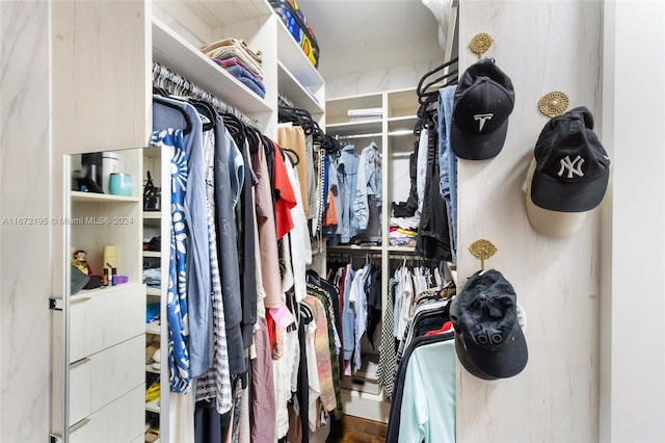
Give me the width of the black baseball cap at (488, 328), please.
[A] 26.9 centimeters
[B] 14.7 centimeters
B
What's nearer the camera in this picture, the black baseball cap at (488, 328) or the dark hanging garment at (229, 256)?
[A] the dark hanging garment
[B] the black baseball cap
B
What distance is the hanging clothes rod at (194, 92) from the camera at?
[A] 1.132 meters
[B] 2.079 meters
A
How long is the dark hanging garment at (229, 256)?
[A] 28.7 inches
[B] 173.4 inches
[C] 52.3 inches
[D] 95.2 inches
A
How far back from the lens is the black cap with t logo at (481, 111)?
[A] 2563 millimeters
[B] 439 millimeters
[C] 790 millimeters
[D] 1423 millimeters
C
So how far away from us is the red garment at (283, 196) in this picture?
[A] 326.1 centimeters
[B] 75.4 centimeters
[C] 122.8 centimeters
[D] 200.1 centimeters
C
